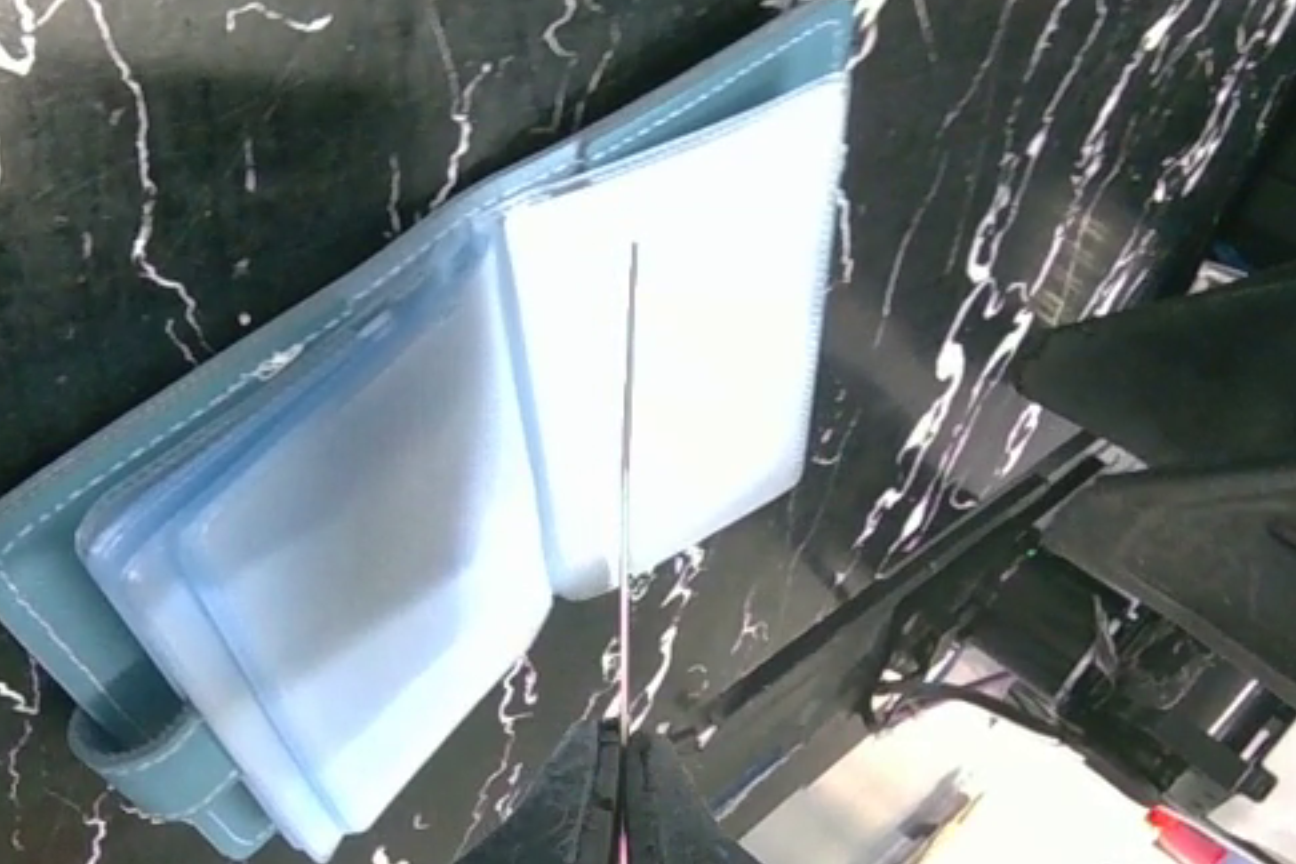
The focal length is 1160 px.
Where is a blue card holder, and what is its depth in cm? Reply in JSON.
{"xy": [276, 572], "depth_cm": 15.6}
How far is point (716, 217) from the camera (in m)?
0.19
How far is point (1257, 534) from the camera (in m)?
0.20
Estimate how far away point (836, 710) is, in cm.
50.6
